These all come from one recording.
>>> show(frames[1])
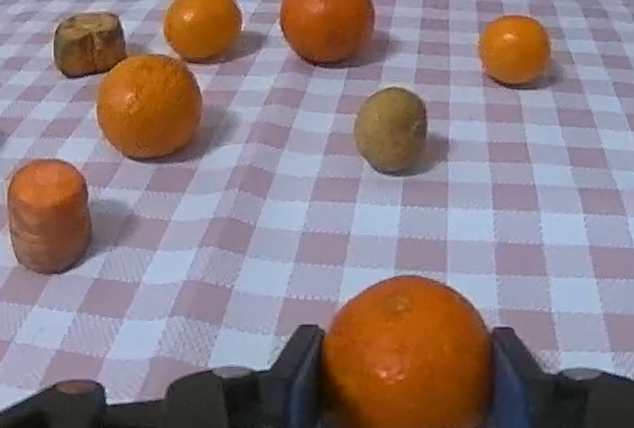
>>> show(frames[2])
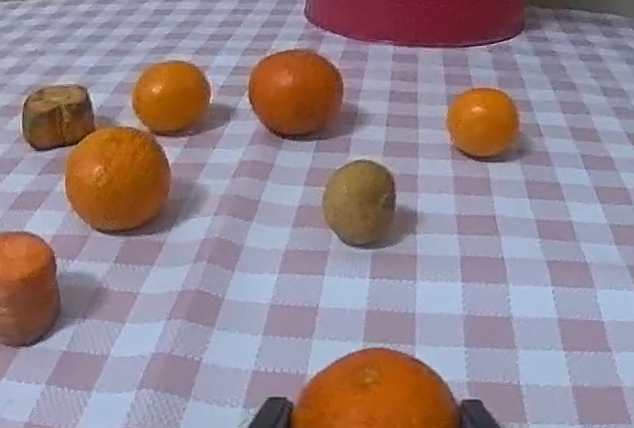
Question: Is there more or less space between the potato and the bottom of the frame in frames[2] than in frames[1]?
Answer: less

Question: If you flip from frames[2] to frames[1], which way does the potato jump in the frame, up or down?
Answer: up

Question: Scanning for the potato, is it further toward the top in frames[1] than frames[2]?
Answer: yes

